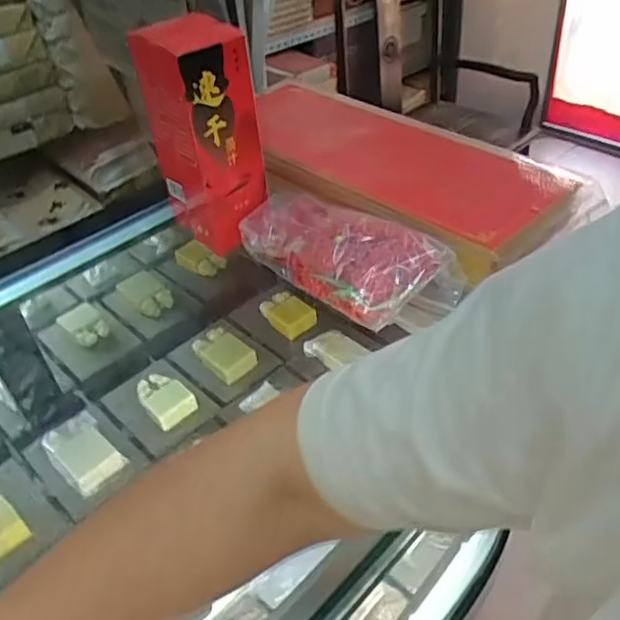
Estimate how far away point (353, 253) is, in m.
0.55
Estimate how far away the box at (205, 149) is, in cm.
61.8
